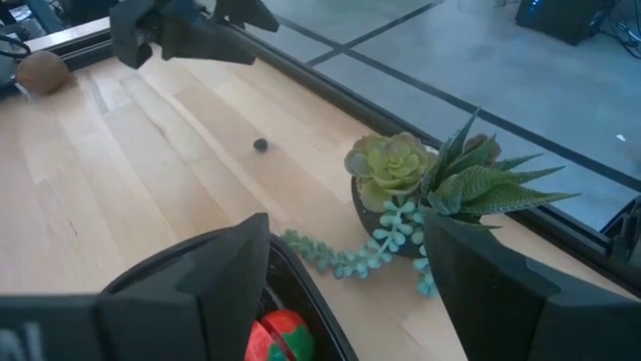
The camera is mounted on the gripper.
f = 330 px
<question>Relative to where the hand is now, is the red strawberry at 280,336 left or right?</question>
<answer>left</answer>
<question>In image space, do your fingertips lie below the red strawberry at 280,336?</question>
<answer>no</answer>
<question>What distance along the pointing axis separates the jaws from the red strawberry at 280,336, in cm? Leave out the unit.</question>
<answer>5.7</answer>
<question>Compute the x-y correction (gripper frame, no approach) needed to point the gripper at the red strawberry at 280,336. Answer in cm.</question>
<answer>3.4 to the left; 10.4 down</answer>
